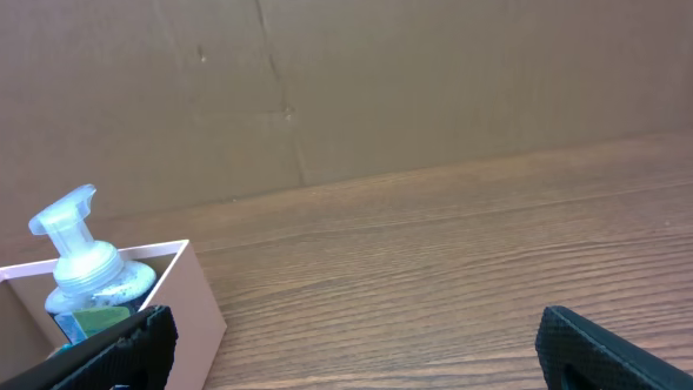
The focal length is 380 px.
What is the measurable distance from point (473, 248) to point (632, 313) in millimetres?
149

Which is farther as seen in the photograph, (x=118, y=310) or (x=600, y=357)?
(x=118, y=310)

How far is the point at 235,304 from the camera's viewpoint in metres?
0.401

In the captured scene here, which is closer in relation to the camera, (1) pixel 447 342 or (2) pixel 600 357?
(2) pixel 600 357

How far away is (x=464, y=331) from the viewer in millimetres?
316

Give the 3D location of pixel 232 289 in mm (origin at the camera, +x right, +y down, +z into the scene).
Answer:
(-126, 105, 425)

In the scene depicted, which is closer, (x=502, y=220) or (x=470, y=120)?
(x=502, y=220)

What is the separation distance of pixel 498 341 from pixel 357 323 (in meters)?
0.119

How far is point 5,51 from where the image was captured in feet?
1.805

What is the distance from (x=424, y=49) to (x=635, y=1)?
0.293 m

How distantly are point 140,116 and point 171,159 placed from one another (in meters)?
0.078

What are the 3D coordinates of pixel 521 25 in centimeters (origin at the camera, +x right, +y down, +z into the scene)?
(24.7, -23.9, 52.5)

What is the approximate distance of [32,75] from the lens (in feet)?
1.855

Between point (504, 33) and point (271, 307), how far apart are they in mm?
476

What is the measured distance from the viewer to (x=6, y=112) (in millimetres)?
591

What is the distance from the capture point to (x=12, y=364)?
0.345m

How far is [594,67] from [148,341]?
65.7cm

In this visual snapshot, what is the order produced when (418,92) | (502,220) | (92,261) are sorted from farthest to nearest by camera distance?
(418,92) → (502,220) → (92,261)

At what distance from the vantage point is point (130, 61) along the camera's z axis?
555 millimetres

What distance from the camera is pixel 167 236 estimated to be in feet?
1.869

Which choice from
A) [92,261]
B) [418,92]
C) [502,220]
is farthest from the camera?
[418,92]

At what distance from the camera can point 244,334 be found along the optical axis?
0.360 metres

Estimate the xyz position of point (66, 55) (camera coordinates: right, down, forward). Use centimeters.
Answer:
(-40.7, -20.3, 55.2)
